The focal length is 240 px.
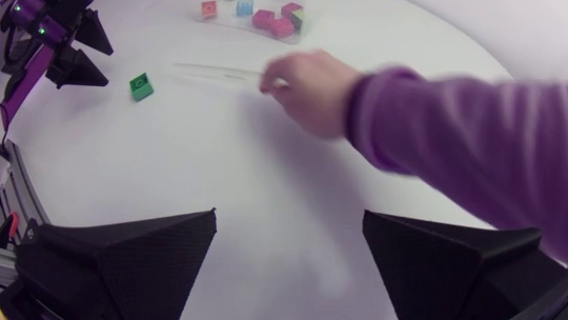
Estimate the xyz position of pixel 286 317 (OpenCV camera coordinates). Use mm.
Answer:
(1, 162, 208)

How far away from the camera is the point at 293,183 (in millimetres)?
270

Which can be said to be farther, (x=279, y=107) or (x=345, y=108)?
(x=279, y=107)

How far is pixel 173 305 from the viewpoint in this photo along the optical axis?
0.06 metres

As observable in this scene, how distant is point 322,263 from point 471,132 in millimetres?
190

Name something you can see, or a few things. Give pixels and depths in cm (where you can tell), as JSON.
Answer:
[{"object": "green brick", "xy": [142, 85], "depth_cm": 30.9}, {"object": "purple sleeve", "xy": [482, 136]}]

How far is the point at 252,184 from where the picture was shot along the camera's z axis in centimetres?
26.7

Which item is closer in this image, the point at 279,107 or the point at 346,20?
the point at 279,107

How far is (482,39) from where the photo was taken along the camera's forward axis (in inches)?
17.73

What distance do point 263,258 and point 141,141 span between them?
22.1 centimetres

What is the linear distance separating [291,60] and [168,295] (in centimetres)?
21.2

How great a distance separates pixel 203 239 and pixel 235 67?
0.31 metres

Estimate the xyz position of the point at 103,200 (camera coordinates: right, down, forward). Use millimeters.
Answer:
(-240, 55, 248)

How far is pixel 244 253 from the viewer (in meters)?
0.23

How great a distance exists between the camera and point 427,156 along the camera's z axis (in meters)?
0.13

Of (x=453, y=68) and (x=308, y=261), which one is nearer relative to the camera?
(x=308, y=261)

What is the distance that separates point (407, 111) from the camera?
14.2 cm

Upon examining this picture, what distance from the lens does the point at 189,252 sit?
0.08 metres
